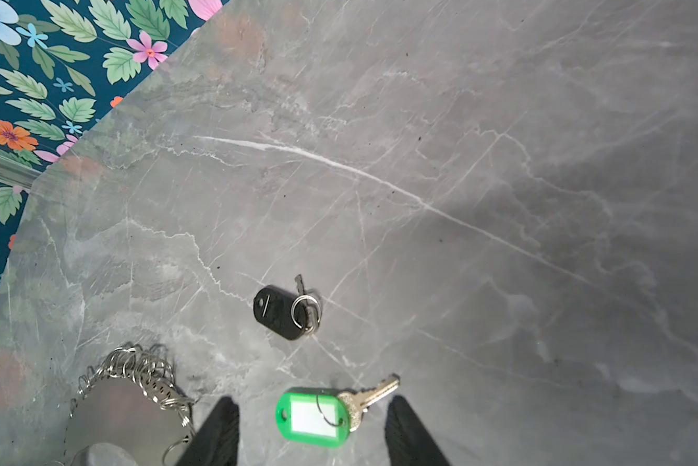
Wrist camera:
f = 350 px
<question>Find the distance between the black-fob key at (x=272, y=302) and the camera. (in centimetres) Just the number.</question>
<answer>22.9</answer>
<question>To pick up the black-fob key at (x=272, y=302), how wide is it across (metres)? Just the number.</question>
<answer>0.025</answer>
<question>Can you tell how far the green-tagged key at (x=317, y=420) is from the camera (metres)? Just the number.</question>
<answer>0.183</answer>
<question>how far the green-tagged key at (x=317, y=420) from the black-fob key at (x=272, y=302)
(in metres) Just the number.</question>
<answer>0.071</answer>
